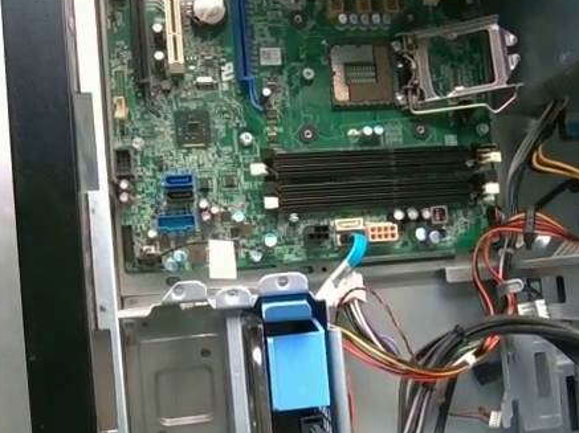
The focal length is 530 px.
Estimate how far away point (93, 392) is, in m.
0.158
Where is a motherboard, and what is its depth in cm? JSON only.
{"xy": [270, 135], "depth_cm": 33.1}
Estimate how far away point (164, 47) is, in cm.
32.4
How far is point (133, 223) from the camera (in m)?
0.318
